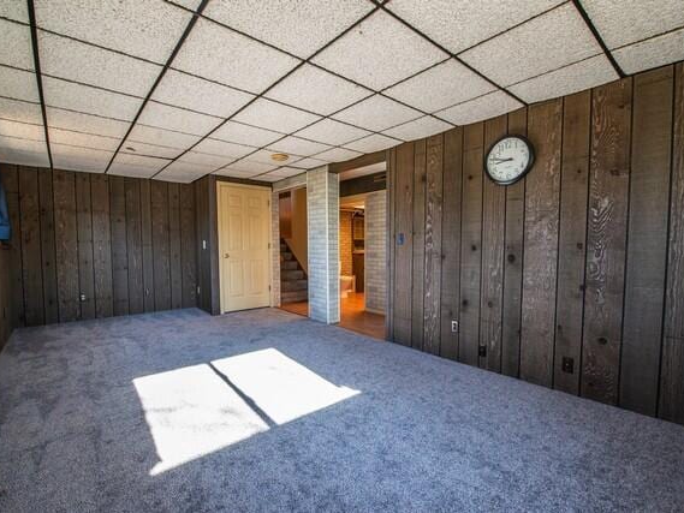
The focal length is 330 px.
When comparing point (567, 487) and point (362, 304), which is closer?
point (567, 487)

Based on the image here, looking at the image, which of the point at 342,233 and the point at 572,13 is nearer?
the point at 572,13

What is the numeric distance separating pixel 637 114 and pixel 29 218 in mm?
7086

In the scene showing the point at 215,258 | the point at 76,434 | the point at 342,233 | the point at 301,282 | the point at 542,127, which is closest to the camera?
the point at 76,434

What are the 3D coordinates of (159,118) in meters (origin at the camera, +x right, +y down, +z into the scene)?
(-1.61, -1.23, 3.03)

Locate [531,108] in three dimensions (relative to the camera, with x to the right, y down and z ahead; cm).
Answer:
(158, -122, 270)

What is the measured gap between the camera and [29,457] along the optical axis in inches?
76.2

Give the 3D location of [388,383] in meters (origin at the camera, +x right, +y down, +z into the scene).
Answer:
(0.40, 1.07, 2.80)

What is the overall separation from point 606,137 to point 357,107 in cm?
187

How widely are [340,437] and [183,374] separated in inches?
70.2

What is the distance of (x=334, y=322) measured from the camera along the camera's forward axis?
16.2 ft

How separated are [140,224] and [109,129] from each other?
2892mm

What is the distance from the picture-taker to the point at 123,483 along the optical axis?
5.59ft

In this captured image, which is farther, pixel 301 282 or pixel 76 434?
pixel 301 282

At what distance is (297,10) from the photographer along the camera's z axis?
163cm

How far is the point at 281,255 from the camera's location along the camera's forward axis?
314 inches

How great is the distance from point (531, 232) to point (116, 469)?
323 cm

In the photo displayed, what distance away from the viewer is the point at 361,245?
28.7 ft

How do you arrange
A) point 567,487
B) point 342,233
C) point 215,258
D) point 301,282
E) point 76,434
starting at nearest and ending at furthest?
point 567,487 < point 76,434 < point 215,258 < point 301,282 < point 342,233

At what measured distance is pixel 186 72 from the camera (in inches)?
87.9

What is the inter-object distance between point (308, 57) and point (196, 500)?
2423mm

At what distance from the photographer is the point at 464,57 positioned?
6.57ft

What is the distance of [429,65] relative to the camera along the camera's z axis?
6.89 ft
